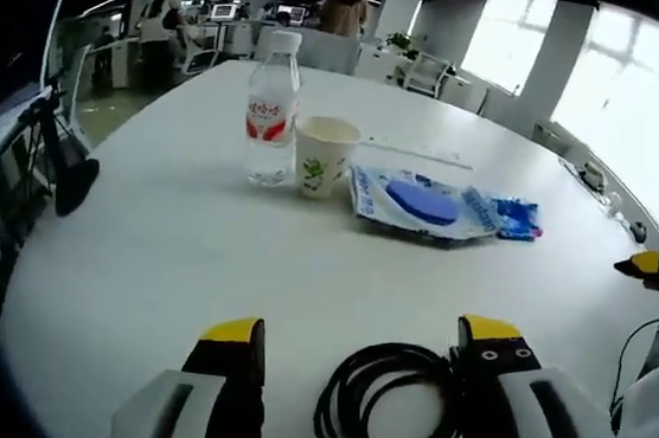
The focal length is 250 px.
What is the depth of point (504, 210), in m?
0.361
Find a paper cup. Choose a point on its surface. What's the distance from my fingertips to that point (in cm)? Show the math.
Where the fingertips would meet: pixel (356, 306), depth ≈ 12.4 cm
Paper cup: pixel (326, 154), depth ≈ 24.6 cm
Ahead = object depth - fingertip depth = 24.6 - 12.4 = 12.2 cm
Right of the fingertips ≈ -3.3 cm
Down from the fingertips ≈ -10.6 cm
Total distance = √(ahead² + right² + down²) = √(12.2² + (-3.3)² + (-10.6)²) = 16.5 cm
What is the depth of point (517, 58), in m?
2.515
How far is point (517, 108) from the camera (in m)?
1.284
